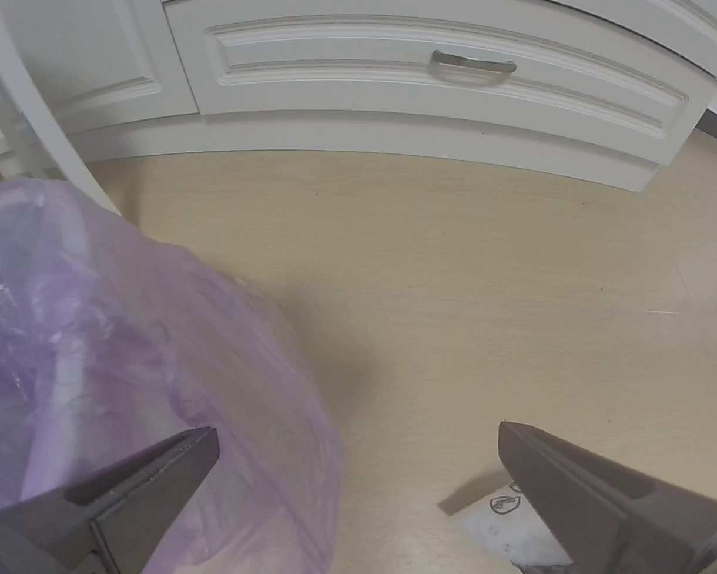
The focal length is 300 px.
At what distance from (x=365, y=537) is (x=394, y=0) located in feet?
1.80

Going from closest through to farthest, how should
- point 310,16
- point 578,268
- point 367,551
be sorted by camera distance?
point 367,551, point 310,16, point 578,268

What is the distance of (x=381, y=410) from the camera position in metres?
0.28

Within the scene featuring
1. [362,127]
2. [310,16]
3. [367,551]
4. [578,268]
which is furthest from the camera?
[362,127]

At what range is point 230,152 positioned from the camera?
1.592 feet

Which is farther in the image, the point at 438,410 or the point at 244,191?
the point at 244,191

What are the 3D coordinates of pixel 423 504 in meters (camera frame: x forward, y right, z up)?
(0.238, 0.059, -0.195)

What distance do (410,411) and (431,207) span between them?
0.27 meters

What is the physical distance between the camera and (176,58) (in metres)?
0.33

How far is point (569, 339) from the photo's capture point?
12.35 inches

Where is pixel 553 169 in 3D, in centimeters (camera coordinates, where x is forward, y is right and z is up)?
(44.4, 33.2, 19.8)

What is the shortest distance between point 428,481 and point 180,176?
0.56 m

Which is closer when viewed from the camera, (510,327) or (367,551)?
(367,551)

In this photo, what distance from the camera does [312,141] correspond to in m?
0.46

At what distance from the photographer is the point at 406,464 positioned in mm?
257

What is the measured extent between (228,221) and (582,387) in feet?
1.62

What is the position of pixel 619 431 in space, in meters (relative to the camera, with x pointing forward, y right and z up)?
(0.256, 0.288, -0.161)

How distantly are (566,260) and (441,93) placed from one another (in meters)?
0.28

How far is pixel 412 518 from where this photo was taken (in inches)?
9.12

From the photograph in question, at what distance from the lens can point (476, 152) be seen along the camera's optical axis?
0.45 meters

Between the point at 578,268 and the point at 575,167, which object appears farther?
the point at 575,167

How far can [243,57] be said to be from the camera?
332mm

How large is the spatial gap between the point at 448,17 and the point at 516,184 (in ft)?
0.88
